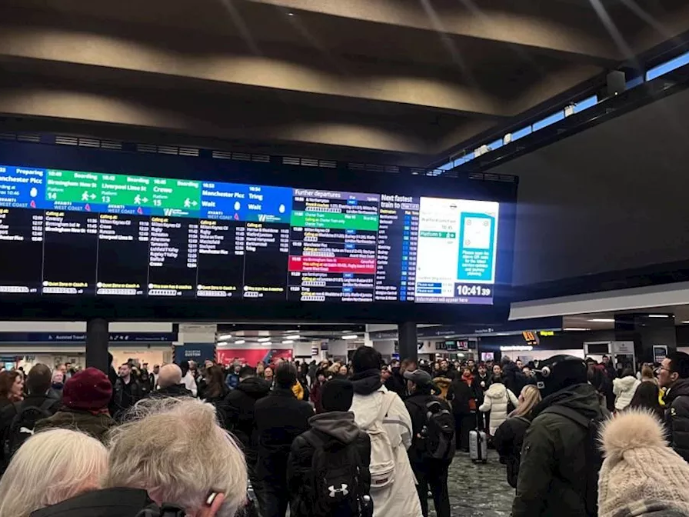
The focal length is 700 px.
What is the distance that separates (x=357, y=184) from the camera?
8.76 m

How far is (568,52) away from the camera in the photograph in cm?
1046

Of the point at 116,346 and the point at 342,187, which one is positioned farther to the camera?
the point at 116,346

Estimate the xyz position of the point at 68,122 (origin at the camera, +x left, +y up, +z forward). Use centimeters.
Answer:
(515, 253, 1263)

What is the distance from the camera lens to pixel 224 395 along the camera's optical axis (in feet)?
24.7

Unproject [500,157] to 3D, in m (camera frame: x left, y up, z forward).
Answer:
(-3.26, 2.12, 14.85)

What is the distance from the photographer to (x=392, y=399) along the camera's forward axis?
14.6ft

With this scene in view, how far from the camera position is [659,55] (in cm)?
1091

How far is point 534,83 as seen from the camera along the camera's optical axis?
12.4 m

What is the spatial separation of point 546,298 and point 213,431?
732 inches

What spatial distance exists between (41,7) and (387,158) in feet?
26.1

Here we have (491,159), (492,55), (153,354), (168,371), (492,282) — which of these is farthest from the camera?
(153,354)

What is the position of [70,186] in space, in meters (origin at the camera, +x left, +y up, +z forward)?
(2.98, 0.78, 7.37)

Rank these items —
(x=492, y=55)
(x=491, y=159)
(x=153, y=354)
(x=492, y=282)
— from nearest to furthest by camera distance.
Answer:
(x=492, y=282) < (x=492, y=55) < (x=491, y=159) < (x=153, y=354)

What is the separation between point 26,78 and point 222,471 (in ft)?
39.5

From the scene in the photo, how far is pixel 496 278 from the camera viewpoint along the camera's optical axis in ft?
31.1

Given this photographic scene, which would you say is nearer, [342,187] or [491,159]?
[342,187]

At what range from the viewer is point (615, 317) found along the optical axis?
19.5 m

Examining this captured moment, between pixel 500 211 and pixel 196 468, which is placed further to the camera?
pixel 500 211

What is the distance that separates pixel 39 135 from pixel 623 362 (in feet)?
49.9

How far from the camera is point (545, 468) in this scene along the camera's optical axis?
332 cm

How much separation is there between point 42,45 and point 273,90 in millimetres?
3571

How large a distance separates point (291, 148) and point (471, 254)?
650cm
